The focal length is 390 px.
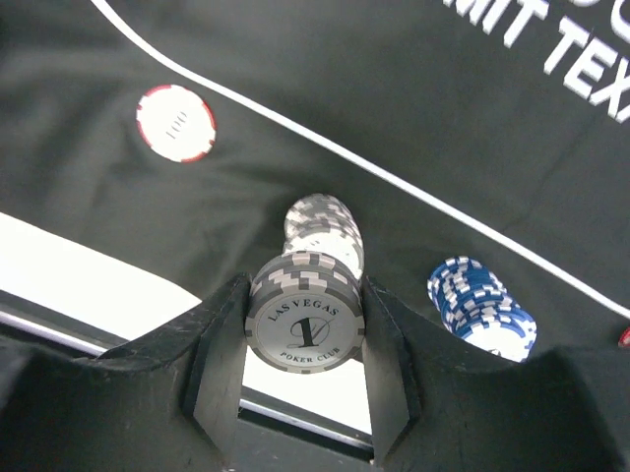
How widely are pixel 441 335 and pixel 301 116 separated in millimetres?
155

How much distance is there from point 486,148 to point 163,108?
0.180 meters

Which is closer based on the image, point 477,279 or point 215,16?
point 215,16

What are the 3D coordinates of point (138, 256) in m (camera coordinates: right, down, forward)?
(-0.113, 0.014, 0.249)

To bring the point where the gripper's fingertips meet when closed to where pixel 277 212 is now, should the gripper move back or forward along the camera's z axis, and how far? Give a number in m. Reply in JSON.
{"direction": "forward", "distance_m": 0.086}

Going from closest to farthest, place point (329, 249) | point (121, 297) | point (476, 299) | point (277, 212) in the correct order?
point (329, 249)
point (476, 299)
point (277, 212)
point (121, 297)

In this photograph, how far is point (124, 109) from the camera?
210mm

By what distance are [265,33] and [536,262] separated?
0.701 ft

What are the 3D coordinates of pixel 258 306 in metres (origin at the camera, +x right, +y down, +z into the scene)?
(-0.018, 0.023, 0.126)

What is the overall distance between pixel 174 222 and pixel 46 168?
79 mm

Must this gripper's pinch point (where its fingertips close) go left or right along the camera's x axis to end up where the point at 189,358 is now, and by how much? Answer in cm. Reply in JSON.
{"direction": "left", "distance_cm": 2.1}

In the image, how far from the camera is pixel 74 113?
211 mm

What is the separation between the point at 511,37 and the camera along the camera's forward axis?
19.4 cm

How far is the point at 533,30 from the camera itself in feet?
0.632

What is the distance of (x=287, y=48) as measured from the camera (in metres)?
0.197

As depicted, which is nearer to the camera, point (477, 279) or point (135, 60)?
point (135, 60)

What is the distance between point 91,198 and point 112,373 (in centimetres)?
22.1

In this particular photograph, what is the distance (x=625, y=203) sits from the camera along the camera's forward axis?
231mm

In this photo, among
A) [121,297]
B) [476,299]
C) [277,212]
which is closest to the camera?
[476,299]

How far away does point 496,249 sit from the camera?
245 millimetres

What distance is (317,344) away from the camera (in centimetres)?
13.1

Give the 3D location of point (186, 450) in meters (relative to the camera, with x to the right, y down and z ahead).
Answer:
(-0.025, 0.042, 0.075)

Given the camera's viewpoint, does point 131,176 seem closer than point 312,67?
No

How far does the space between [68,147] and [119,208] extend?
0.044 m

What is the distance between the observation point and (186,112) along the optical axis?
0.683 feet

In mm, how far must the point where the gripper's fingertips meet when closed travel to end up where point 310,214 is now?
65

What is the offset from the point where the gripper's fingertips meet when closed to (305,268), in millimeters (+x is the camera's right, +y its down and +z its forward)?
(0, -7, -21)
